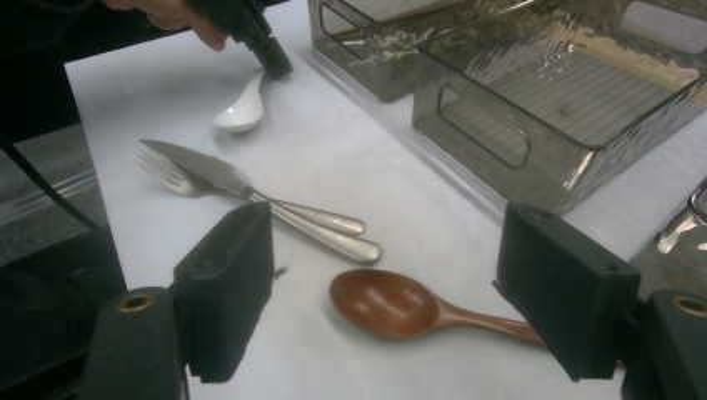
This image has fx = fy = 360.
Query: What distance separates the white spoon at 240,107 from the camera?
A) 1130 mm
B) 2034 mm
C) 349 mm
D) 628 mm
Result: C)
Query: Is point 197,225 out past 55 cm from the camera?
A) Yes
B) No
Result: B)
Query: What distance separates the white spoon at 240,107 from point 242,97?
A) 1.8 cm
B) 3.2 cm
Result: A)
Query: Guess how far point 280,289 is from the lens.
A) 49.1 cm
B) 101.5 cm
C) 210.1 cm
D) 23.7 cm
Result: D)
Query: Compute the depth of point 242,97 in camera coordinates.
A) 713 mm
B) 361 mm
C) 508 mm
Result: B)
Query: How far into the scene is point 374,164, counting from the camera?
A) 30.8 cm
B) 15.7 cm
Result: A)
